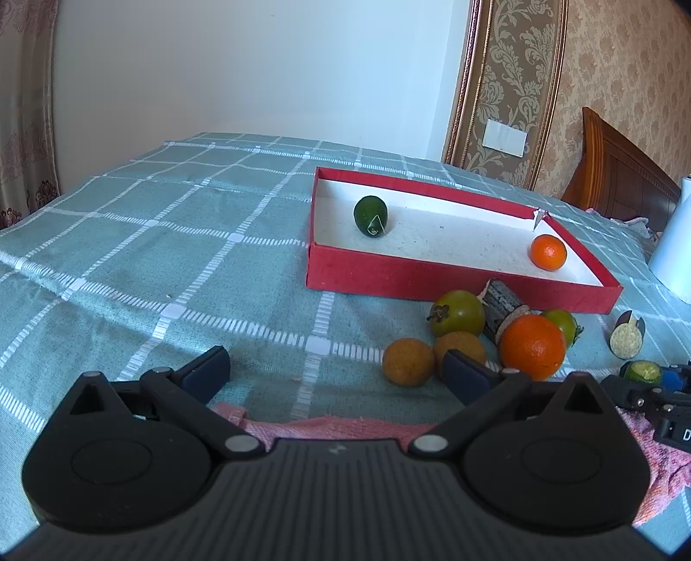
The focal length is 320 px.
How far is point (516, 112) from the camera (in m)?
0.794
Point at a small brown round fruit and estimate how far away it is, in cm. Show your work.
Position in the image: (409, 359)
Opposite edges: (382, 362), (434, 362)
Apparent size = 434 − 382 = 52 px
Real size ≈ 2.6 cm
Distance = focal length × real size ÷ apparent size = 320 × 2.6 ÷ 52 = 16.0 cm
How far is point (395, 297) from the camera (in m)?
0.220
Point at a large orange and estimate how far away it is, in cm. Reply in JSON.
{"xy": [531, 345], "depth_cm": 15.1}
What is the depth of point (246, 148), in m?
0.525
